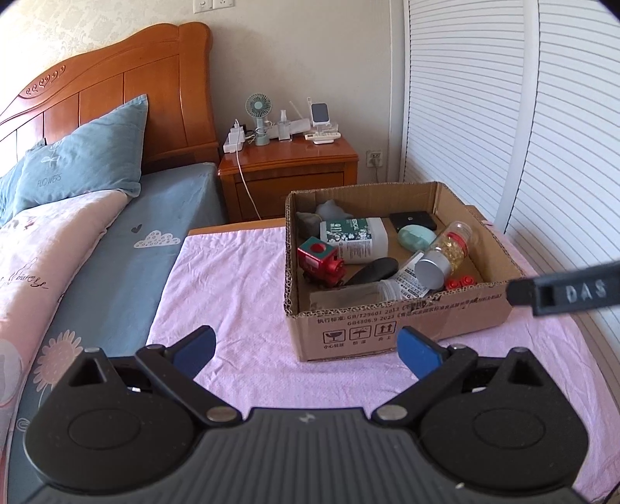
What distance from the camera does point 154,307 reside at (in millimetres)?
476

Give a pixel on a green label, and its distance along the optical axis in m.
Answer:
(354, 238), 0.346 m

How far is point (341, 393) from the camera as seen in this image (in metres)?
0.255

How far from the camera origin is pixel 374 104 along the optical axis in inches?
46.36

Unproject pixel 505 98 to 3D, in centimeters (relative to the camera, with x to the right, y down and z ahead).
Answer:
(51.4, -41.7, 52.4)

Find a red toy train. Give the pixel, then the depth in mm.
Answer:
(321, 264), 309 mm

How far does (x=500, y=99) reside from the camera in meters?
0.550

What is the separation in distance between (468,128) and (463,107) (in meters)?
0.076

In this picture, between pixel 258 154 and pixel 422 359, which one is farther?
pixel 258 154

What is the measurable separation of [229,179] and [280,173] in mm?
174

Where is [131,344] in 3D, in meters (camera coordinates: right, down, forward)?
(-0.296, 0.141, 0.409)

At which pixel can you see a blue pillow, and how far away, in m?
(81, 159), 0.738 m

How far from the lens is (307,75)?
41.98 inches

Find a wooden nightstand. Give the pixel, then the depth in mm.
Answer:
[286, 170], 929 mm

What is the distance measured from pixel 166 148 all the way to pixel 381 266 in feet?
3.364

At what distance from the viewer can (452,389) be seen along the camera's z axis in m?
0.071

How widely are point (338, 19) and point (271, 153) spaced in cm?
70.9

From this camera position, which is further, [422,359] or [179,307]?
[179,307]

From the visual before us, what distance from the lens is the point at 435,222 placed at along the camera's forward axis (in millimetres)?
444

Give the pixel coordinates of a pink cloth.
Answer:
(232, 287)

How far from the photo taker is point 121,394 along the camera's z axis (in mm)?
58

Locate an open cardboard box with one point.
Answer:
(391, 333)

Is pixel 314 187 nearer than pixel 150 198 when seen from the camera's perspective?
No
